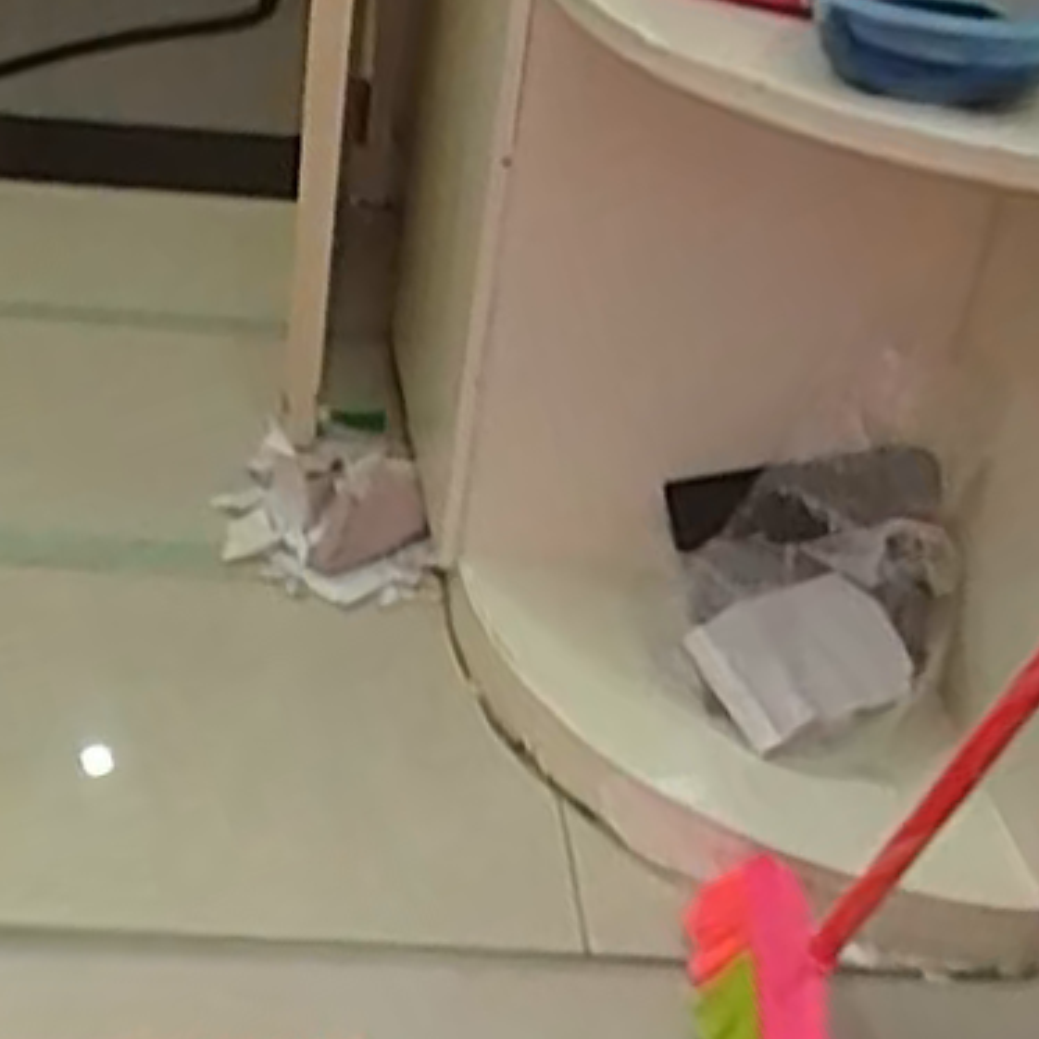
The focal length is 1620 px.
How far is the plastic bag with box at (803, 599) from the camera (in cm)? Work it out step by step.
Endpoints: (818, 455), (818, 745)
Physical size: about 25.7 cm
Size in the image = 745 - 455 = 290 px
Depth = focal length * physical size / size in the image = 1620 * 25.7 / 290 = 143.6 cm
